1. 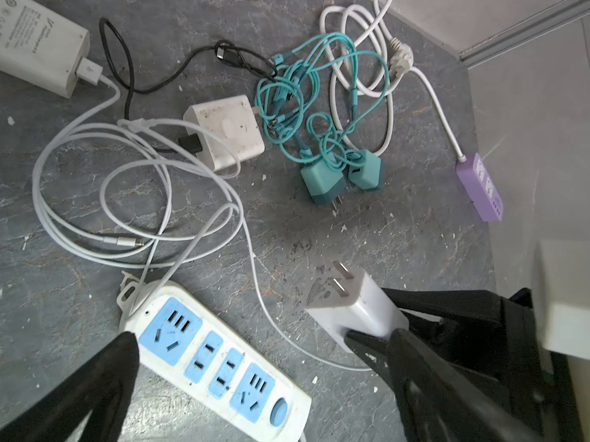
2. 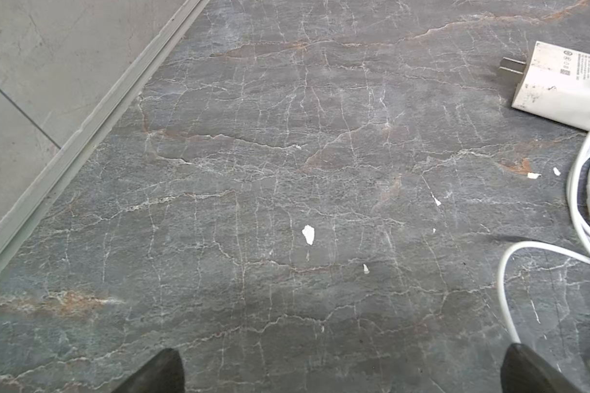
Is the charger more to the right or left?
Right
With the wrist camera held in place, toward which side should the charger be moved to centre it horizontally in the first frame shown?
Right
